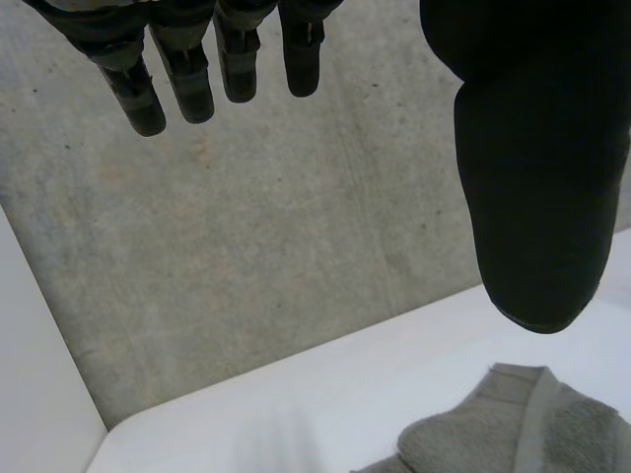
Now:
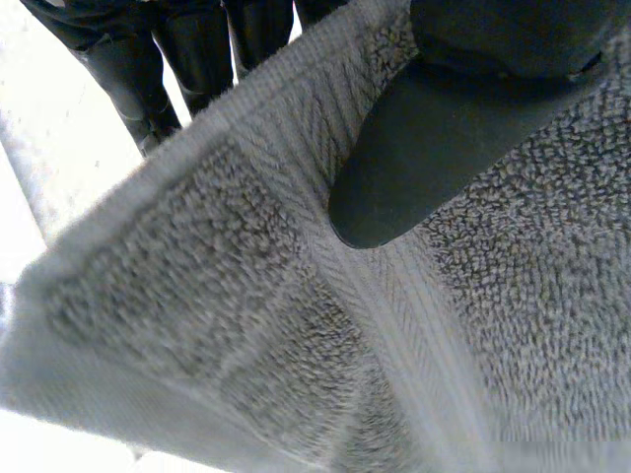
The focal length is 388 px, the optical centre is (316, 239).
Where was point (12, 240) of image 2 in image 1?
out of view
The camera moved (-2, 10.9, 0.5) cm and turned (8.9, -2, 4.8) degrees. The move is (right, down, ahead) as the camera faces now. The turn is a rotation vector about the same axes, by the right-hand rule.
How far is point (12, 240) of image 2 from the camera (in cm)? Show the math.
In image 1: out of view, so can't triangulate
Estimated depth ≈ 54.3 cm
